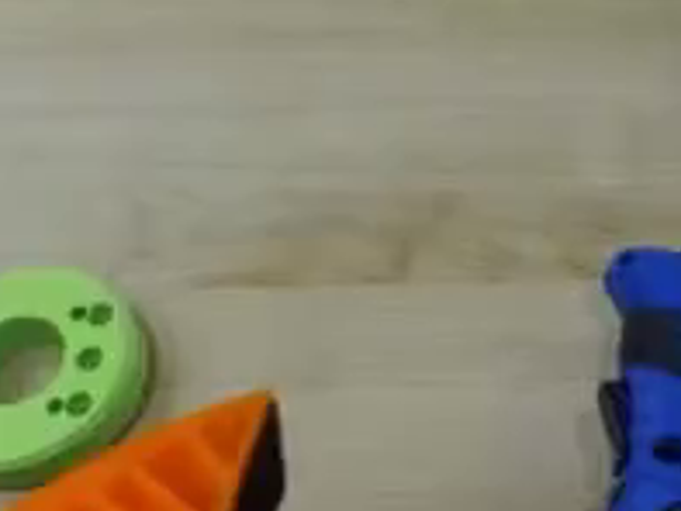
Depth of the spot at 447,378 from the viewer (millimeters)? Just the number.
478
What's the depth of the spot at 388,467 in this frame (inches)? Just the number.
18.2
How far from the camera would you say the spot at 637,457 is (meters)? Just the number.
0.406
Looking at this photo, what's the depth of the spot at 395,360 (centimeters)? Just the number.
48.7
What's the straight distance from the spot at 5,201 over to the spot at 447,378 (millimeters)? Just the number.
213
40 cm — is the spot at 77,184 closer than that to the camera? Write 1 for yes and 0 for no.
0
